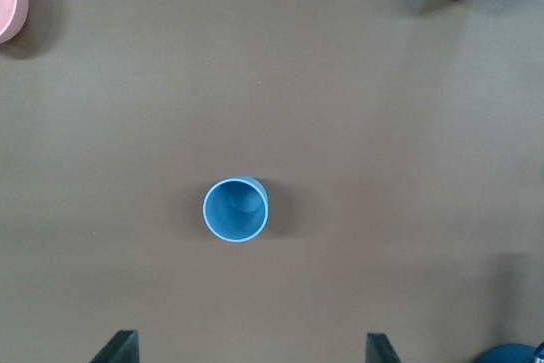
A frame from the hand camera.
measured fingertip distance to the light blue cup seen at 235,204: 42 cm
